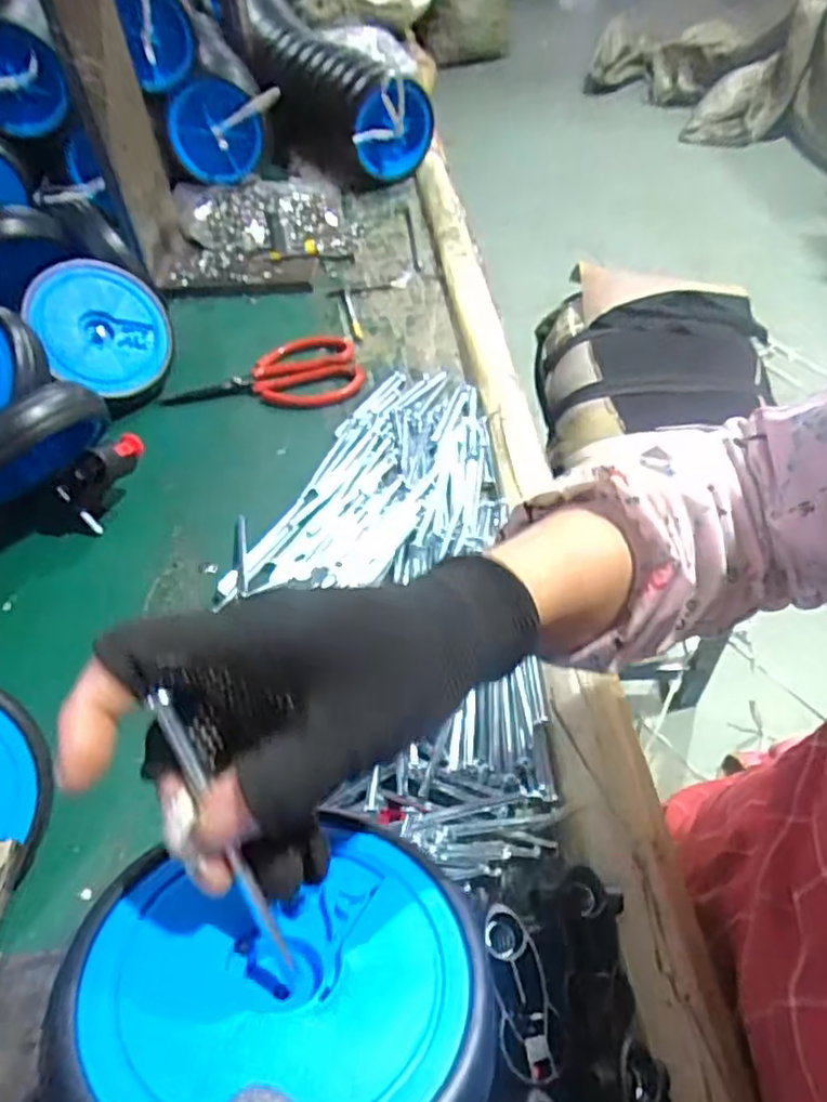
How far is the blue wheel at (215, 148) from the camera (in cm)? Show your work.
Opposite edges: (213, 75), (213, 185)
Real size ≈ 14.3 cm
Size in the image = 185 − 75 = 110 px
Focal length ≈ 720 px
Distance from the camera = focal length × real size ÷ size in the image = 720 × 14.3 ÷ 110 = 93.6 cm
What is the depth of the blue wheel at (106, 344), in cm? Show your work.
Opposite edges: (28, 286), (169, 370)
Real size ≈ 15.2 cm
Size in the image = √((169 − 28)² + (370 − 286)²) = 164 px
Distance from the camera = focal length × real size ÷ size in the image = 720 × 15.2 ÷ 164 = 66.7 cm
